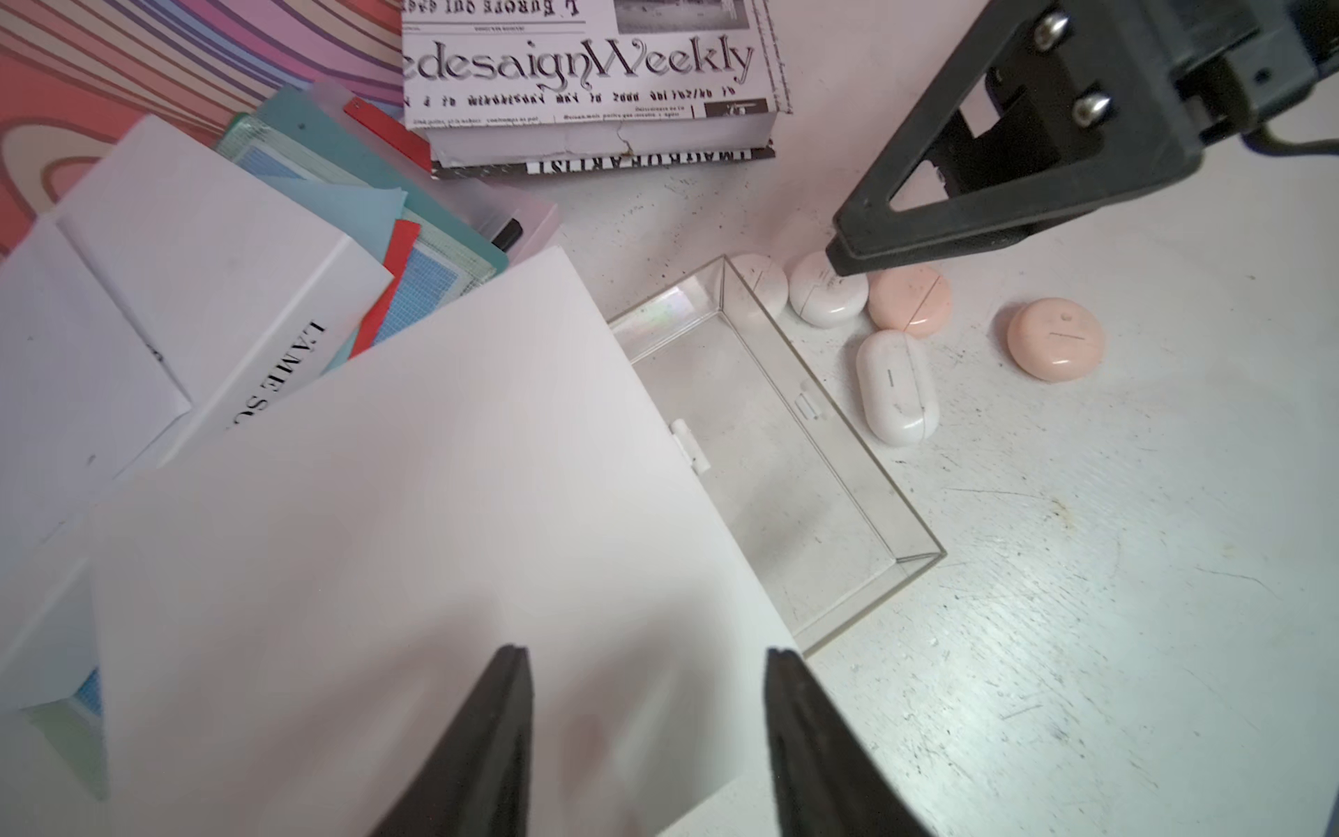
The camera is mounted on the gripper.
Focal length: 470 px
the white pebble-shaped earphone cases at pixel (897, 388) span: 7cm
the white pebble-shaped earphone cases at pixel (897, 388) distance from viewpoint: 27cm
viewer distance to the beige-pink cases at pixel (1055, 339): 27cm
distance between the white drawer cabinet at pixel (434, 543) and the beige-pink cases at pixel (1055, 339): 33cm
